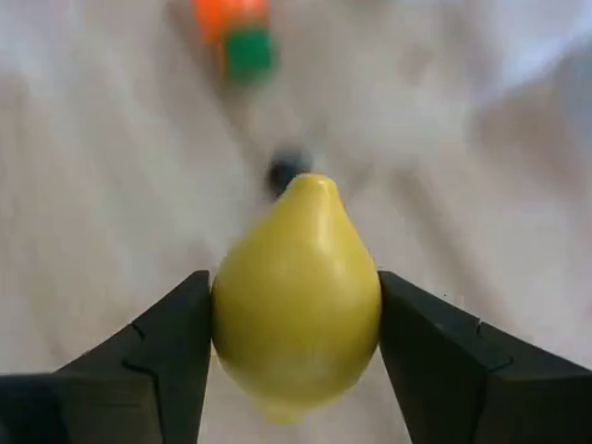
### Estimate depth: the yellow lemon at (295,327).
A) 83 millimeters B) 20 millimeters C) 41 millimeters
A)

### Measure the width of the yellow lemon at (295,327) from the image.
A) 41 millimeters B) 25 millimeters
A)

